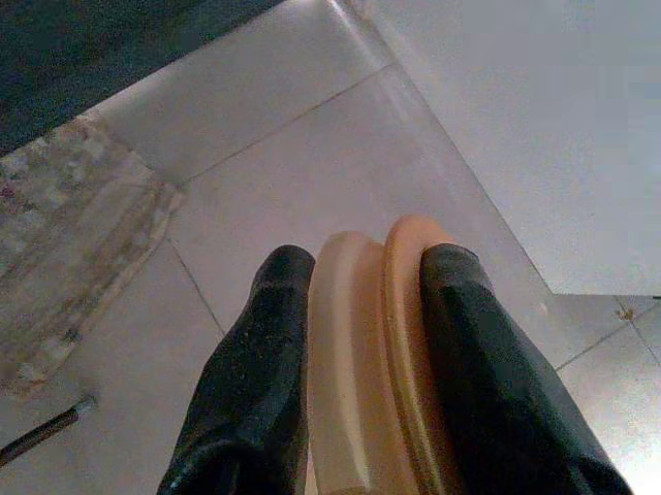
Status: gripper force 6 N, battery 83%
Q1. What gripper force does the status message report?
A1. 6 N

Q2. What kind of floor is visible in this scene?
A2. Pale tiled floor

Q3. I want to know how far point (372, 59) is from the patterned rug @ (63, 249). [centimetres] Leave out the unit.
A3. 64

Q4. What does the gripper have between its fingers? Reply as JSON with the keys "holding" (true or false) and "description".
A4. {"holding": true, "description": "a smooth tan or orange-beige object with a raised rim"}

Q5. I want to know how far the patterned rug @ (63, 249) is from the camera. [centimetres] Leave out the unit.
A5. 73

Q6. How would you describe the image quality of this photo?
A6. It is dim and somewhat grainy, with soft detail.

